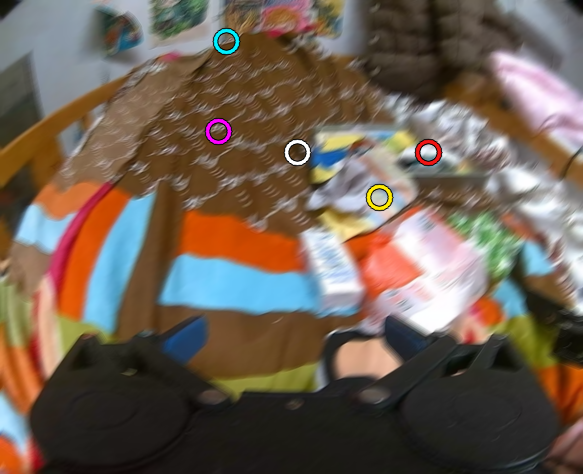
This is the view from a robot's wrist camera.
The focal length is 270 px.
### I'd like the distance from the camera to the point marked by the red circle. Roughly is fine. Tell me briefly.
45 cm.

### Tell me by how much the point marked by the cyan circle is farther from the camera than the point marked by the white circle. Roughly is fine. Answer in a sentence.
I'd say 14 cm.

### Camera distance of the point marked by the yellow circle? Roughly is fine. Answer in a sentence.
I'd say 43 cm.

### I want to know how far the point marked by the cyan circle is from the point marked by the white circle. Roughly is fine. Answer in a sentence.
It comes to 58 cm.

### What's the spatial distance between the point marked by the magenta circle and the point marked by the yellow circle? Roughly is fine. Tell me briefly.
Roughly 32 cm.

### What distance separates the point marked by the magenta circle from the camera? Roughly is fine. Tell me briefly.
About 47 cm.

